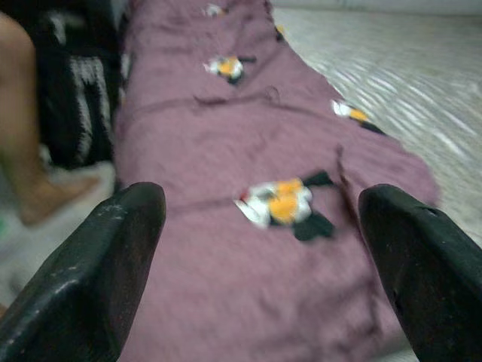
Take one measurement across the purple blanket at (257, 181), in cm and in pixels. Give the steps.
Physical size ≈ 42.6 cm
Edges: (123, 181), (433, 181)
Size in pixels = 433 - 123 = 310 px
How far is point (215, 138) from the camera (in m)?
0.492
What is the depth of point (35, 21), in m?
0.884
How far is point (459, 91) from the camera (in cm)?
78.3
